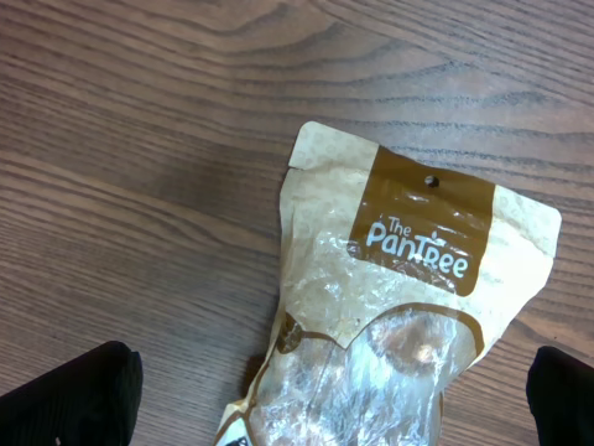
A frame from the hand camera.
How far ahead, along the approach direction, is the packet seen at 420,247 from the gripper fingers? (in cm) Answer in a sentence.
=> The forward distance from the fingertips along the gripper's axis to the packet seen at 420,247 is 10.9cm.
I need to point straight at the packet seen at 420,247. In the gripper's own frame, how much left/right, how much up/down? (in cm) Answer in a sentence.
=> The alignment correction needed for the packet seen at 420,247 in the gripper frame is 4.8cm to the right and 2.9cm down.
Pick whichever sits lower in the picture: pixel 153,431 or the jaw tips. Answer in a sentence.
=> Pixel 153,431 is lower in the picture.
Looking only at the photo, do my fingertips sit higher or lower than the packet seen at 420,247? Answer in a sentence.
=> The fingertips are lower in the photo.
